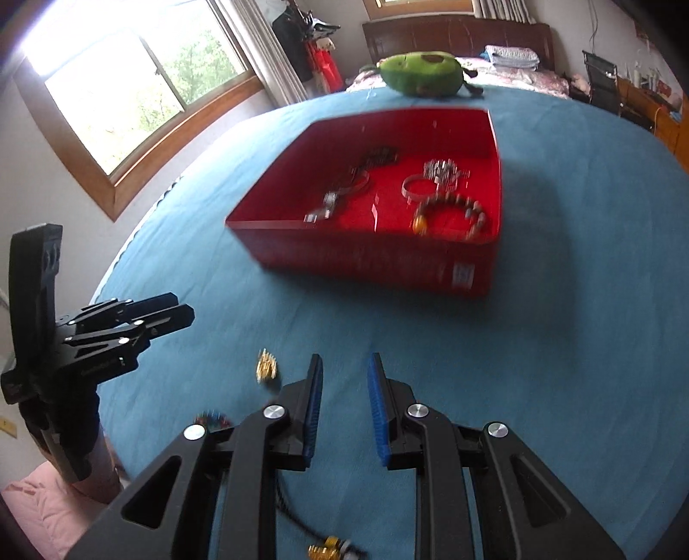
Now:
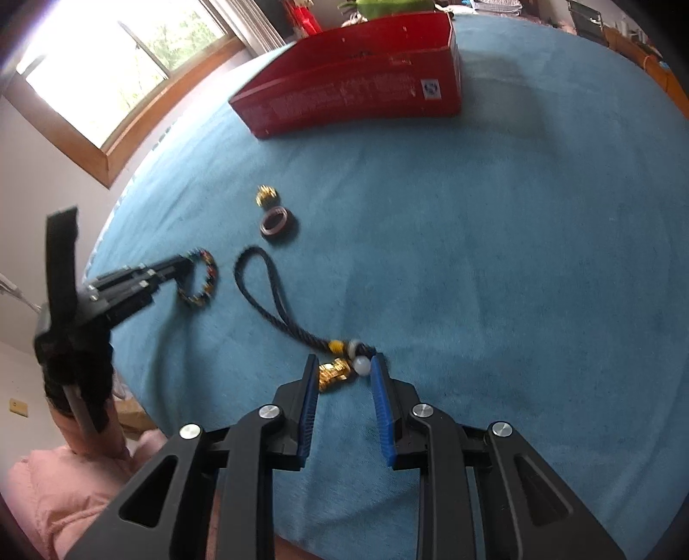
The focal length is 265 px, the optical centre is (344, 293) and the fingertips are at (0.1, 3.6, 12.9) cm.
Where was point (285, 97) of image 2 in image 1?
[290, 243]
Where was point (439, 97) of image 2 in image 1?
[469, 285]
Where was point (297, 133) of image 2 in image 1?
[302, 278]
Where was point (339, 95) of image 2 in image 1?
[352, 258]
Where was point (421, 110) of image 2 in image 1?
[444, 291]
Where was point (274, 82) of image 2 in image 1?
[278, 225]
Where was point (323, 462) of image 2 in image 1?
out of view
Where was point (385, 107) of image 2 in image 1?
[403, 281]
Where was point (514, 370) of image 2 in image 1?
out of view
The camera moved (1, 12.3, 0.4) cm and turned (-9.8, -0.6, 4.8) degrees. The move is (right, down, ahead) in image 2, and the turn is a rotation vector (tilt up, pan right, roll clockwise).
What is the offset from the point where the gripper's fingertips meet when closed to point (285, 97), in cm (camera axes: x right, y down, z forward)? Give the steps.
Same point in image 1: (290, 243)
Lens distortion: too large to triangulate
Estimated depth ≈ 21.1 cm
Right of the camera ≈ -6.0 cm
Down from the camera ≈ -20.0 cm
From the fingertips = (right, down, depth) - fingertips = (-6.0, -20.0, 21.1) - (0.1, 3.6, 12.9) = (-6.1, -23.6, 8.2) cm
Would closing now pinch that exact spot? no
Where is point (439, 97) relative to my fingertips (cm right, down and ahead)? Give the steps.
Same point in image 1: (469, 285)
Lens distortion: too large to triangulate
Estimated depth ≈ 16.8 cm
Right of the camera ≈ 8.0 cm
Down from the camera ≈ -16.7 cm
From the fingertips = (right, down, depth) - fingertips = (8.0, -16.7, 16.8) - (0.1, 3.6, 12.9) = (7.9, -20.3, 3.9) cm
Would closing now pinch that exact spot? no
